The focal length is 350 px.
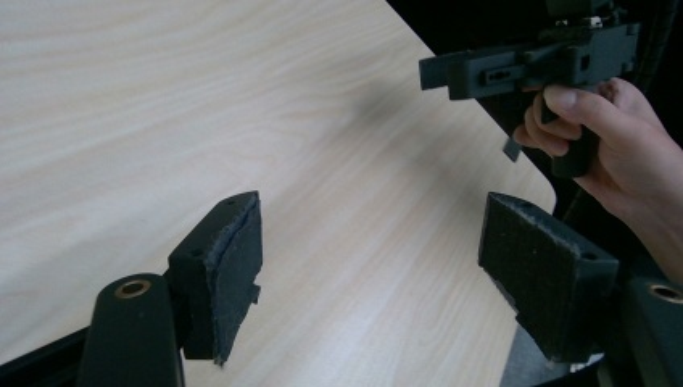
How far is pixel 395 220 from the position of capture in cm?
27.6

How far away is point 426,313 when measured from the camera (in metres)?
0.249

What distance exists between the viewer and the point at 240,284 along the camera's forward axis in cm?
8.5

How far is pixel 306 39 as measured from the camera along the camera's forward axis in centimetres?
32.8

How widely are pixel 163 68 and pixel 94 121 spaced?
61 millimetres

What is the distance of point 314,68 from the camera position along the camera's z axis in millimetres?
314

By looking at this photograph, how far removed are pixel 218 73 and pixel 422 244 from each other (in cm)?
20.3

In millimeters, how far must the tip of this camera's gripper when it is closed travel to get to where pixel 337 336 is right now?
123

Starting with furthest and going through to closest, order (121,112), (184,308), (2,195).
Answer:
(121,112) > (2,195) > (184,308)

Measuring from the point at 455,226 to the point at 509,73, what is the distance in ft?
0.460

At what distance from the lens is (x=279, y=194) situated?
235 millimetres

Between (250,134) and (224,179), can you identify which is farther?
(250,134)

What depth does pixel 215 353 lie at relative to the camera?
7.3 centimetres

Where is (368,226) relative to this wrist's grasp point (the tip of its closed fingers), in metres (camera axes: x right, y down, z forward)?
(0.010, 0.017, 0.146)

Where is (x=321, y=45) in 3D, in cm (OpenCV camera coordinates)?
(-1.9, -14.1, 33.4)

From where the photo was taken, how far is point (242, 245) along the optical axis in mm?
85

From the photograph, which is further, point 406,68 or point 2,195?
point 406,68

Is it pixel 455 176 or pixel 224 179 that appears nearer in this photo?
pixel 224 179

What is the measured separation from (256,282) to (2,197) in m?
0.125

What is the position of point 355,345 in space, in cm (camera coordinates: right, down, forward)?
(0.8, 9.2, 21.1)

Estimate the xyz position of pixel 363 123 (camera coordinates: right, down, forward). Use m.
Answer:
(0.019, -0.063, 0.312)

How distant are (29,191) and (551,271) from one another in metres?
0.215

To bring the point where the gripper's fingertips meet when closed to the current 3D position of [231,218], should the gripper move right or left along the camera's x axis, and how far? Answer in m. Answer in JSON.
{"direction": "left", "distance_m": 0.036}

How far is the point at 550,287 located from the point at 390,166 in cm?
23.3

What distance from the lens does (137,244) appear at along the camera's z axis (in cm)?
17.8

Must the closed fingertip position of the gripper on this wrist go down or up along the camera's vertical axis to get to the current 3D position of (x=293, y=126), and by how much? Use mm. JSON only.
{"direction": "up", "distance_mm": 59}

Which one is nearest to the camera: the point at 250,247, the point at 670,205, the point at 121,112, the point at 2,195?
the point at 250,247
